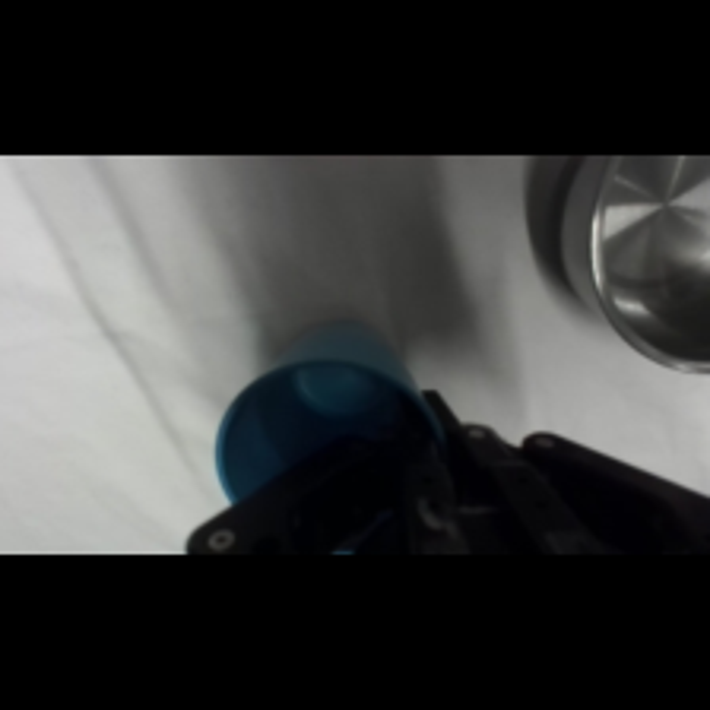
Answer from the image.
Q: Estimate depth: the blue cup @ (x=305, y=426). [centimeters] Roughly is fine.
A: 18
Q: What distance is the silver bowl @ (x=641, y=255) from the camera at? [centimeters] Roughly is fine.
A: 19
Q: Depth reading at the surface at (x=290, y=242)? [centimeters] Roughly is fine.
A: 18
